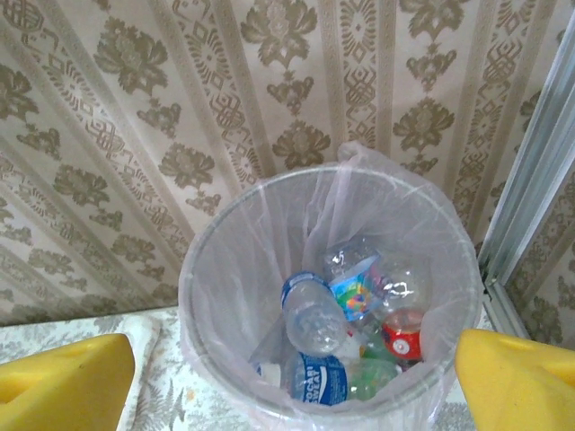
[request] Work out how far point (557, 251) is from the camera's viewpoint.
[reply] 0.449 m
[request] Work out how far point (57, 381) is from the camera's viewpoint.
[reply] 0.066 m
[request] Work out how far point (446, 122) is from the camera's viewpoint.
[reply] 0.399 m
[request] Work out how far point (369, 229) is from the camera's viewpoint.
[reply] 0.436 m
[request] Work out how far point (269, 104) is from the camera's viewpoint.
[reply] 0.371 m
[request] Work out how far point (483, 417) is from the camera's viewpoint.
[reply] 0.082 m
